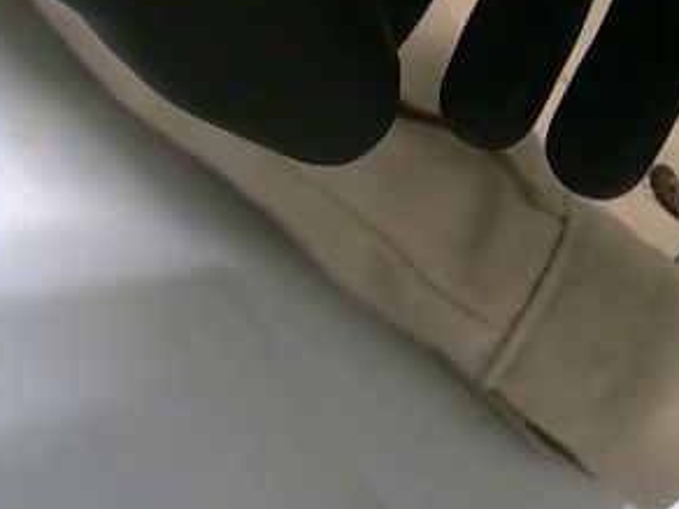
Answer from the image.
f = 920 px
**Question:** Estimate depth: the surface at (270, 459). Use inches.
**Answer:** 6.2 inches

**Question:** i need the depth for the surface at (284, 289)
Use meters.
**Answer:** 0.187 meters

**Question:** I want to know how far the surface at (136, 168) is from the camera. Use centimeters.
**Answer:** 19.0 centimeters

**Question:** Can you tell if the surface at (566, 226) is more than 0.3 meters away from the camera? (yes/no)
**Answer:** no

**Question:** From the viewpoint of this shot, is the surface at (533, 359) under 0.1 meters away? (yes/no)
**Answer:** no

